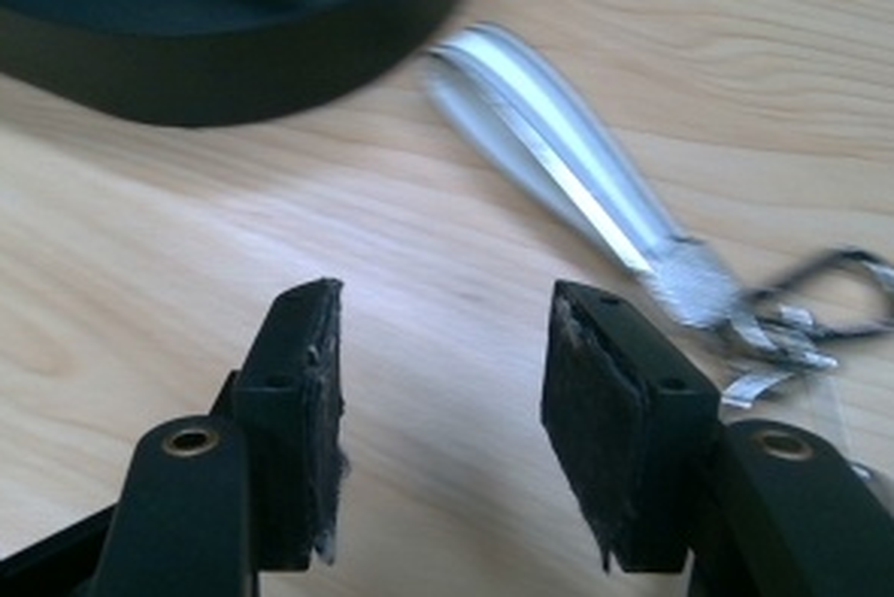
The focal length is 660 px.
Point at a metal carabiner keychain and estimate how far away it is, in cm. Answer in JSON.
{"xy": [510, 101], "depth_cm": 14.7}
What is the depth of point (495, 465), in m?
0.132
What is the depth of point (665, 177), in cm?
16.1
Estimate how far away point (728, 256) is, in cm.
15.1
